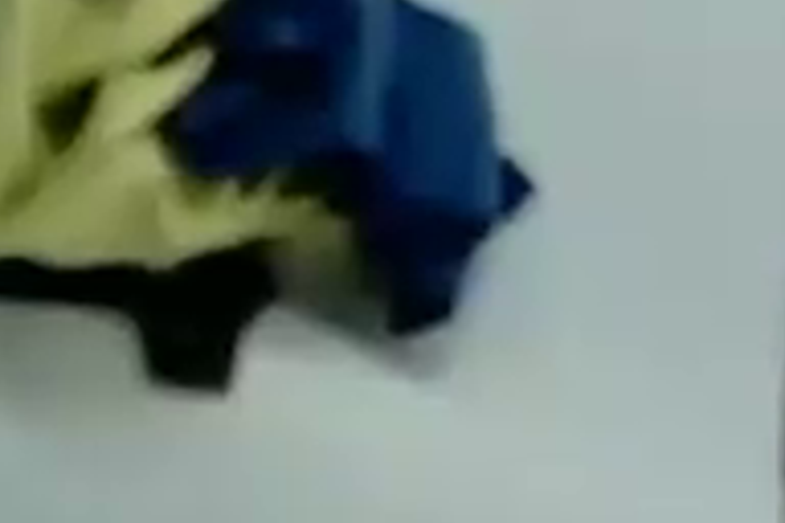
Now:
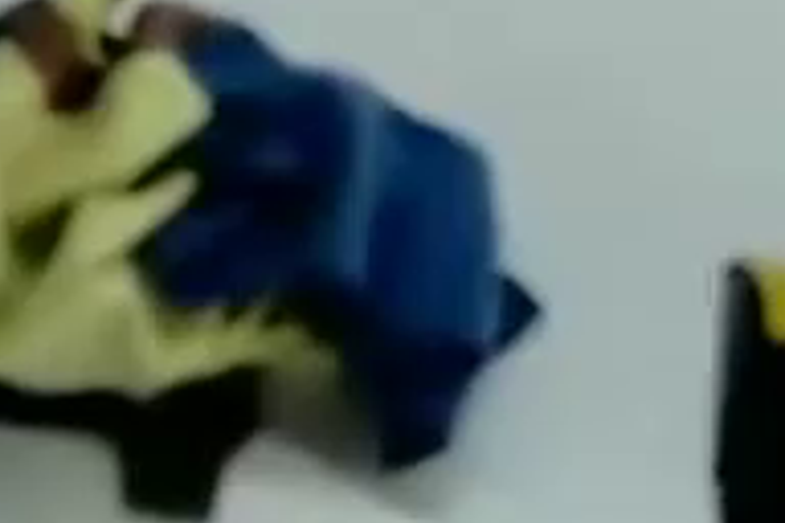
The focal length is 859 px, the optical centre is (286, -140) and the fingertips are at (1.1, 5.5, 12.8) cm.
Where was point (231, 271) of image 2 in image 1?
[248, 144]
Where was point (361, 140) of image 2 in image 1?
[370, 22]
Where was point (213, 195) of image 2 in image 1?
[231, 70]
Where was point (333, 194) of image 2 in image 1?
[345, 71]
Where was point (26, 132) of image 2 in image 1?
[52, 10]
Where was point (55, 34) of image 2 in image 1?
out of view
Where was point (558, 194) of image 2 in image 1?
[544, 79]
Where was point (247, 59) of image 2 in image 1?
out of view
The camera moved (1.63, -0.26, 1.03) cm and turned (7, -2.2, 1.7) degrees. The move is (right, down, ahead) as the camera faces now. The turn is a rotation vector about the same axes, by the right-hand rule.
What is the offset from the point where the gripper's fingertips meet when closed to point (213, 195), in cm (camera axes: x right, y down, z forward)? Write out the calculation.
In image 1: (231, 70)
Lens distortion: large, but it has little effect on this depth
Without the rotation = (231, 70) rotated by (-7, 2.2, -1.7) degrees = (271, 186)
Disparity in x = 271 - 213 = 58 px
Pixels from centre = 271 - 286 = -15 px
Depth = (focal length * move right - pixels from centre * move ahead) / disparity = (859 * 1.63 - (-15) * 1.03) / 58 = (1400.17 - (-15.45)) / 58 = 1415.62 / 58 = 24.4 cm
Right of the camera ~ -2.2 cm
Down from the camera ~ 10.1 cm
Offset = (right, down, depth) - fingertips = (-2.2, 10.1, 24.4) - (1.1, 5.5, 12.8) = (-3.3, 4.6, 11.6) cm
Between the fingers? no
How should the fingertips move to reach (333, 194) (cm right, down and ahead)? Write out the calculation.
In image 1: (345, 71)
Lens distortion: large, but it has little effect on this depth
Without the rotation = (345, 71) rotated by (-7, 2.2, -1.7) degrees = (389, 185)
Disparity in x = 389 - 333 = 56 px
Pixels from centre = 389 - 286 = 103 px
Depth = (focal length * move right - pixels from centre * move ahead) / disparity = (859 * 1.63 - 103 * 1.03) / 56 = (1400.17 - 106.09) / 56 = 1294.08 / 56 = 23.1 cm
Right of the camera ~ 1.3 cm
Down from the camera ~ 9.4 cm
Offset = (right, down, depth) - fingertips = (1.3, 9.4, 23.1) - (1.1, 5.5, 12.8) = (0.2, 3.9, 10.3) cm
Between the fingers? no
